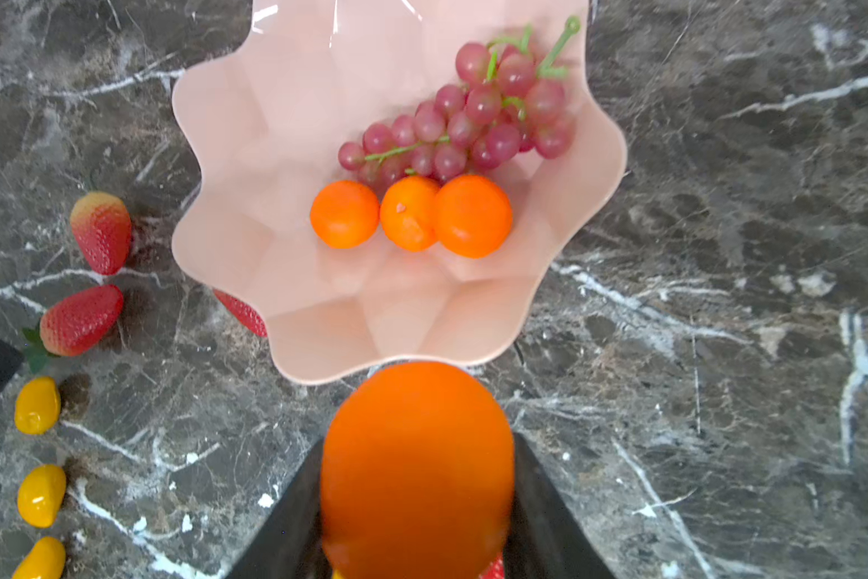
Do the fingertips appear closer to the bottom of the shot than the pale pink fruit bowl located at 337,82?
Yes.
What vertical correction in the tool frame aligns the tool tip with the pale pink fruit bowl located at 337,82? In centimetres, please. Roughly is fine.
For the arm to point straight at the pale pink fruit bowl located at 337,82, its up/down shift in the gripper's frame is 6 cm up.
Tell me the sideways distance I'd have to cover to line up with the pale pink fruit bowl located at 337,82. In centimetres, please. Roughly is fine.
For the pale pink fruit bowl located at 337,82: 6 cm left.
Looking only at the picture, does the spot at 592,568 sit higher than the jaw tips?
No.
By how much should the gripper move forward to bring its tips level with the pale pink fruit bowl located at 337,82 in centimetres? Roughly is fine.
22 cm along the approach axis.
